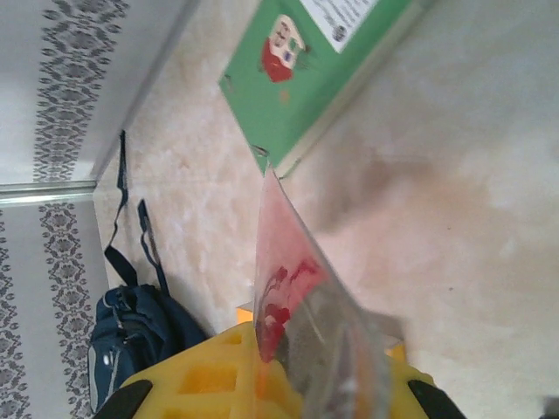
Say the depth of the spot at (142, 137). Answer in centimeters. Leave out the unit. 45.9
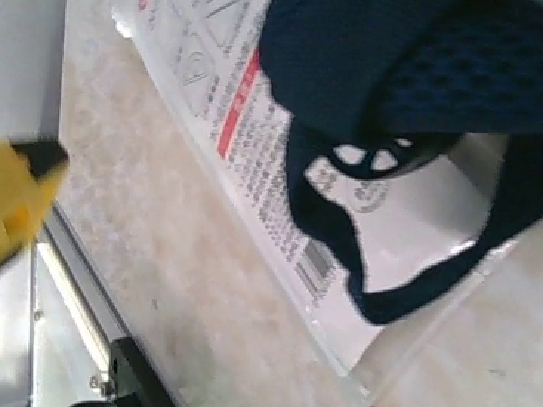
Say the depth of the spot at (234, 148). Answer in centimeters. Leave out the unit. 21.7
